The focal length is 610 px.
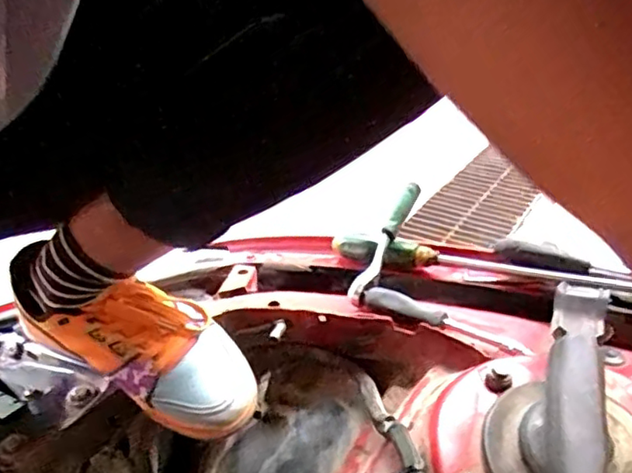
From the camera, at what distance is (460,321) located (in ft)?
1.82

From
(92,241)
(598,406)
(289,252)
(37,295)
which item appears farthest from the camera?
(289,252)

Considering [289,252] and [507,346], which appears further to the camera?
[289,252]

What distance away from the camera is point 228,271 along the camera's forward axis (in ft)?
2.45

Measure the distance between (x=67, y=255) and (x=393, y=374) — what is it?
31.0 cm

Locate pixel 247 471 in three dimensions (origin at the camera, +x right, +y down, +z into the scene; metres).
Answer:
(-0.068, 0.234, 0.606)

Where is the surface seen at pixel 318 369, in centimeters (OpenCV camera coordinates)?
(0.3, 13.5, 61.8)

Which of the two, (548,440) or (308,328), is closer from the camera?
(548,440)

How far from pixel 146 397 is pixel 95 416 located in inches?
2.62

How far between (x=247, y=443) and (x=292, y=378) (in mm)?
79

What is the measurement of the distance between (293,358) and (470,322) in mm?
186

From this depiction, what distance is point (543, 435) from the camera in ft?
1.28

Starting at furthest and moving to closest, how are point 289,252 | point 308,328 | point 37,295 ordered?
point 289,252, point 308,328, point 37,295

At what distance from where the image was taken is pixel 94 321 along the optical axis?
0.52 m

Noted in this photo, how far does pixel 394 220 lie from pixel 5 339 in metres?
0.43

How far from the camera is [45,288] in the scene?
0.53m

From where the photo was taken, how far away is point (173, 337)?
53.1 cm

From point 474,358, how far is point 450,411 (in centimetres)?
6.2

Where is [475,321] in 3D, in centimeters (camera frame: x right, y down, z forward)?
(14.6, 7.8, 55.6)

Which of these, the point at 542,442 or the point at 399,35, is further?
the point at 542,442

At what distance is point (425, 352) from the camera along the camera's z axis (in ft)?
1.82

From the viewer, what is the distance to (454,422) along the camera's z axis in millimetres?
433

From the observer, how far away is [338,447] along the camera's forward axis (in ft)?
1.83
